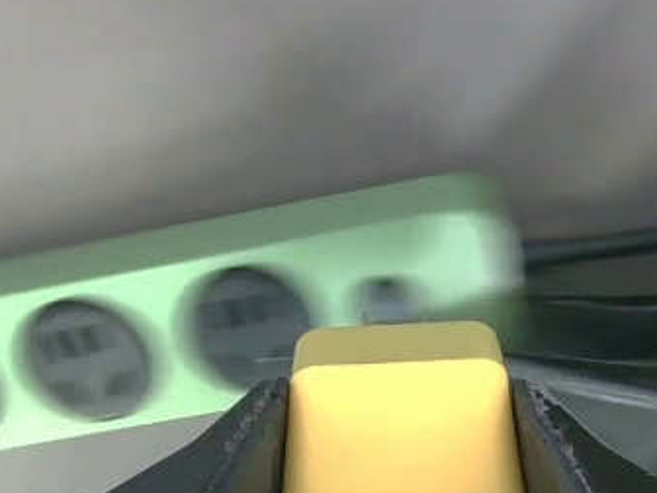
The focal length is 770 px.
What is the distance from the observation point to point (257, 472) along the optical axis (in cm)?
10.8

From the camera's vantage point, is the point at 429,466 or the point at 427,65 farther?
the point at 427,65

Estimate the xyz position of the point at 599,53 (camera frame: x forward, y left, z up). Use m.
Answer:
(0.216, -0.078, 0.055)

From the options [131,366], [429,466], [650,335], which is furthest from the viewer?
[131,366]

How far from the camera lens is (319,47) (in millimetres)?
218

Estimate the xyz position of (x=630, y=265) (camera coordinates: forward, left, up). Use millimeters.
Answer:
(236, -97, -6)

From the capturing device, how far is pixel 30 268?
0.734ft

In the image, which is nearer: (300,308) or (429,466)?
(429,466)

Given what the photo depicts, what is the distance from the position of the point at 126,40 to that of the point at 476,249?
111 millimetres

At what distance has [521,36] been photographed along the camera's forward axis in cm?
21.5

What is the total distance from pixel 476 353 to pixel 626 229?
0.115 metres

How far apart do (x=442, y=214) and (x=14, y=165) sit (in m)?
0.125

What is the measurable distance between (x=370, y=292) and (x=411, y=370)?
0.221 feet

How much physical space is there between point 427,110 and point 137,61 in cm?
8.2

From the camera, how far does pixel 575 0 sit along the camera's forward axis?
21.2cm

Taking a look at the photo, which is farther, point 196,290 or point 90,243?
point 90,243

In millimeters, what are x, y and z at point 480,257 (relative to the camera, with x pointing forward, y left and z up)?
(203, -41, -3)

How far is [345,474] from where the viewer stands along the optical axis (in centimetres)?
12.7

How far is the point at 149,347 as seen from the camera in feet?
0.703

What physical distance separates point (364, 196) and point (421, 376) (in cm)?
8.7

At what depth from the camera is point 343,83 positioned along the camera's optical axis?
0.725 feet

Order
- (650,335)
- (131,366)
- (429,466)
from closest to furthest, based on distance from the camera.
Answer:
1. (429,466)
2. (650,335)
3. (131,366)

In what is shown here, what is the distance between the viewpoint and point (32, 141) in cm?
22.8
